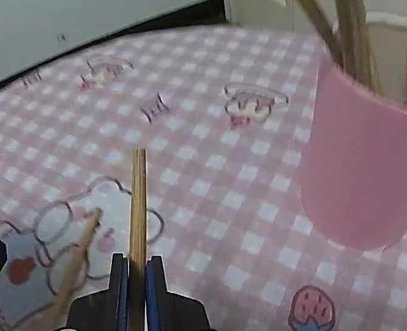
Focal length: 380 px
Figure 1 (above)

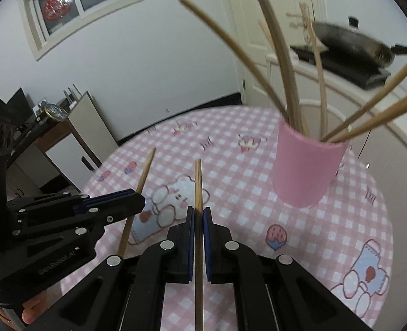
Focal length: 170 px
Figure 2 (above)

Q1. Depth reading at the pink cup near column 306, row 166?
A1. Estimated at 5.6 inches.

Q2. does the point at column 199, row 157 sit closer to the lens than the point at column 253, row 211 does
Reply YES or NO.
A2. NO

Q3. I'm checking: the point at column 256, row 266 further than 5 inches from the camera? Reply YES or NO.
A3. NO

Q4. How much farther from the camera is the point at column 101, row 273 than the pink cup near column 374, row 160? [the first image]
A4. Roughly 2.2 inches farther from the camera.

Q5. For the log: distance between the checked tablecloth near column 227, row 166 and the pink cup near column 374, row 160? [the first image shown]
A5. 4.7 inches

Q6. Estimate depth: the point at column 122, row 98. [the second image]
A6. 51.8 inches or so.

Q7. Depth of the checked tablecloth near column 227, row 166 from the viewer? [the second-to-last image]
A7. Its depth is about 10.2 inches.

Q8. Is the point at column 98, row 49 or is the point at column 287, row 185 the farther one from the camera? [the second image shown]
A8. It would be the point at column 98, row 49.

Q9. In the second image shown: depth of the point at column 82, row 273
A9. Close to 6.8 inches.

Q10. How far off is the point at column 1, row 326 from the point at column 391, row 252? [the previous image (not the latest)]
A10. About 9.4 inches apart.

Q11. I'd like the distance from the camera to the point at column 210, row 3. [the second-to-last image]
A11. Roughly 66.7 inches.

